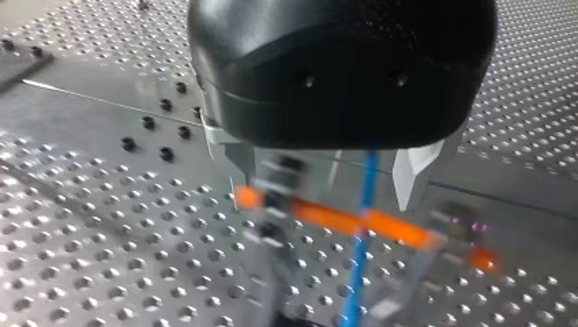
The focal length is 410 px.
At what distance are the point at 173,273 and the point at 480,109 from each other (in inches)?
13.49

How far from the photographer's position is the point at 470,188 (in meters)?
0.329

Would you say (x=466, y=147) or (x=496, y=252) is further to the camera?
(x=466, y=147)

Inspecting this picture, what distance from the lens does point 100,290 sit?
0.734 feet

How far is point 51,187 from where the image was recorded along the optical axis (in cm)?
27.4

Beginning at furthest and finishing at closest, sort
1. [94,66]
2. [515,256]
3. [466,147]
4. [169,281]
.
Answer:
[94,66] > [466,147] > [515,256] > [169,281]

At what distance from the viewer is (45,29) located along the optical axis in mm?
435

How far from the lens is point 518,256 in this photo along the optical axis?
0.282m

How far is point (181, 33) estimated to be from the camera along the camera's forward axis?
469 mm

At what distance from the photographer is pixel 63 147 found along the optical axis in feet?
0.998

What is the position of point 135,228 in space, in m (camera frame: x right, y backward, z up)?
(-0.097, -0.258, -0.035)

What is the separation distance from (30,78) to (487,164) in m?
0.404

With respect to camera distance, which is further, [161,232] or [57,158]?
[57,158]

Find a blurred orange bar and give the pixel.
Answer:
(341, 220)

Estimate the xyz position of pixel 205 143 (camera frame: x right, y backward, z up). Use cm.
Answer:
(-6.9, -32.9, 2.3)

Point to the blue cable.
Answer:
(360,250)

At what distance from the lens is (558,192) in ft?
1.113

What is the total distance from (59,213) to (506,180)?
333 mm

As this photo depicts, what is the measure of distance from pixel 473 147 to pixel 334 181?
0.145m
